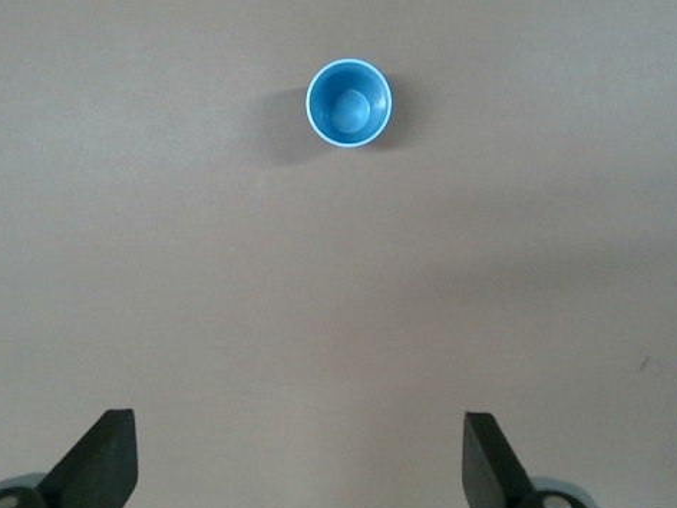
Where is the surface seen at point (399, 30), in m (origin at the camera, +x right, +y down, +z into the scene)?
(0.065, -0.238, 0.583)

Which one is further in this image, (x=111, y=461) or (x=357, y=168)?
(x=357, y=168)

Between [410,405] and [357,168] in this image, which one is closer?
[357,168]

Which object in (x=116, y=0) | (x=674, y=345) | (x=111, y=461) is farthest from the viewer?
(x=674, y=345)

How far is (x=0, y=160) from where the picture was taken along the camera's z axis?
609 millimetres

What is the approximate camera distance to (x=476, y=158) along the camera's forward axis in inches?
23.90

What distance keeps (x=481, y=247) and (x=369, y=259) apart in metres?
0.126

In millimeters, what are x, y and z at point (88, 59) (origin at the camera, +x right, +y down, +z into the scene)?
(-271, -210, 589)

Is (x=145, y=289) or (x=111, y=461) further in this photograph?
(x=145, y=289)

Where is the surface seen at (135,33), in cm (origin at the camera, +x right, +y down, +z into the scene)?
(-21.8, -23.6, 58.4)

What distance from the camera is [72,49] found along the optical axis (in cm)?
58.7

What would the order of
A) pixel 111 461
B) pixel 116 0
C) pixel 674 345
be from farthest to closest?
1. pixel 674 345
2. pixel 116 0
3. pixel 111 461

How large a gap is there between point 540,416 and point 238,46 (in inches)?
21.39

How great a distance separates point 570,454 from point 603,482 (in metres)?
0.056

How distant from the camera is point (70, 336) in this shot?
645 mm

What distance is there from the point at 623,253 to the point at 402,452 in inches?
13.52

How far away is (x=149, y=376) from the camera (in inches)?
25.72

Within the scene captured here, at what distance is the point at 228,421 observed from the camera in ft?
2.175

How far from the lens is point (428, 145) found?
60.5cm

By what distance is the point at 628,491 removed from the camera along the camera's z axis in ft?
2.221

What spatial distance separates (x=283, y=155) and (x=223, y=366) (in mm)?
254

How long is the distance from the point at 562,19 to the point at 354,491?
0.586 metres

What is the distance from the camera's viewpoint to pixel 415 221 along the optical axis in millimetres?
620
